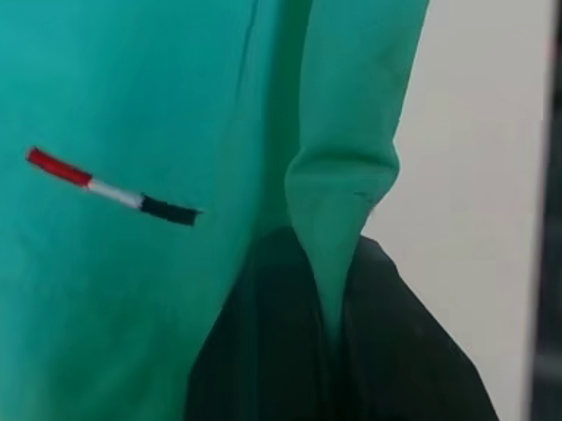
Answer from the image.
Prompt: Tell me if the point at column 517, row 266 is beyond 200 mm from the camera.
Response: no

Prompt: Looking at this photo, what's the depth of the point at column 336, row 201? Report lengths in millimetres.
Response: 81 mm or so.

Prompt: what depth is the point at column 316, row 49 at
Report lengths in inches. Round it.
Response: Roughly 4 in.

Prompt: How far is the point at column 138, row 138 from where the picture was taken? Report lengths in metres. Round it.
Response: Roughly 0.13 m.

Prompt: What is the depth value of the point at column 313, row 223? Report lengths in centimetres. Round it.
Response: Roughly 8 cm from the viewpoint.

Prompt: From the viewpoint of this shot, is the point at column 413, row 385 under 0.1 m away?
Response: yes

